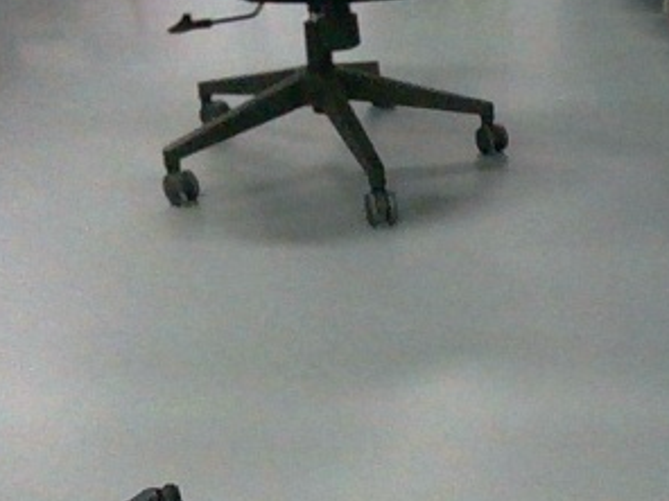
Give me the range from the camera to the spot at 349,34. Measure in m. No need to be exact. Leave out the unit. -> 1.62
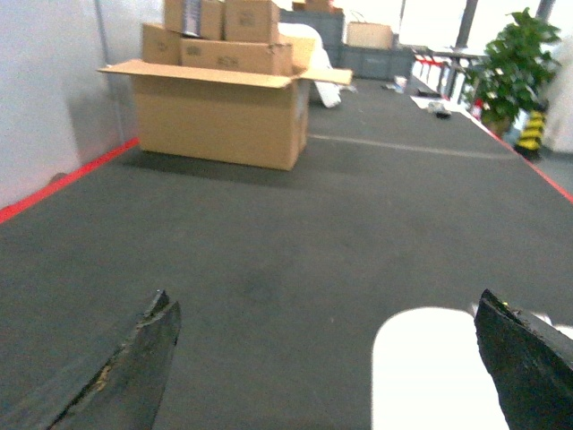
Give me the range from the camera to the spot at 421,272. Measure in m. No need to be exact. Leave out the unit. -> 0.64
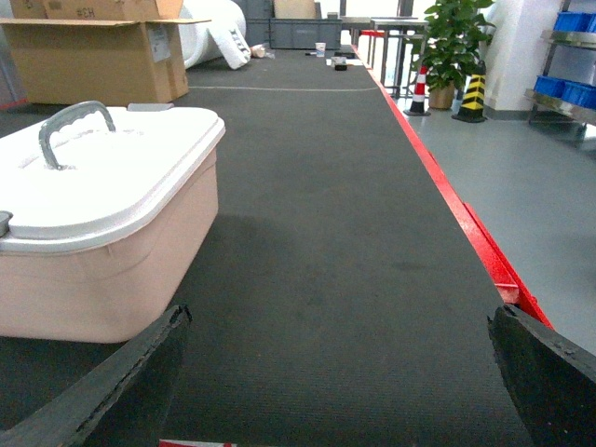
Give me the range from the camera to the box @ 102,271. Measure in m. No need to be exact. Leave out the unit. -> 0.29
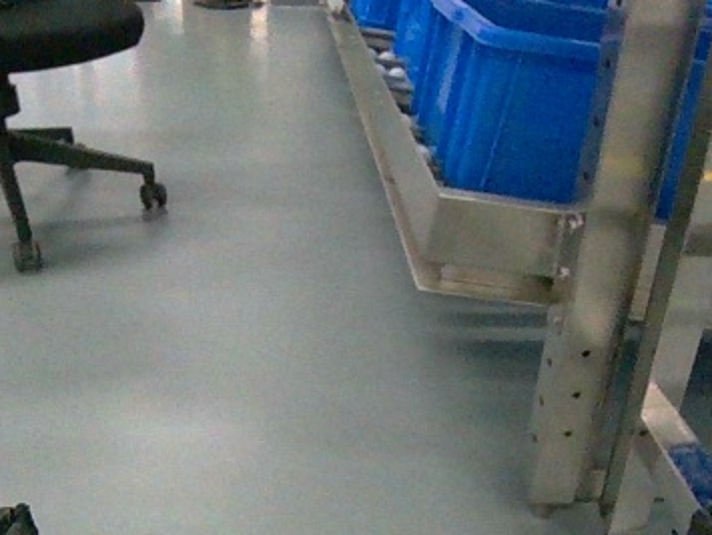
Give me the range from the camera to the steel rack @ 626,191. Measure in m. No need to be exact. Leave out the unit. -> 0.75
